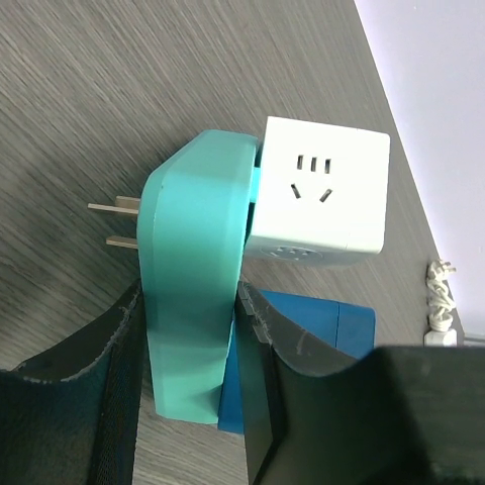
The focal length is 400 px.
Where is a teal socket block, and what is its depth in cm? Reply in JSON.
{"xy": [192, 263], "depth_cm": 12.5}
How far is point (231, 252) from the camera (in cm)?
12.3
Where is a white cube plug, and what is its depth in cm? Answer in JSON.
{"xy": [318, 187], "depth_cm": 17.6}
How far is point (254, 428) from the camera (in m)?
0.10
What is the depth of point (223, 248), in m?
0.12
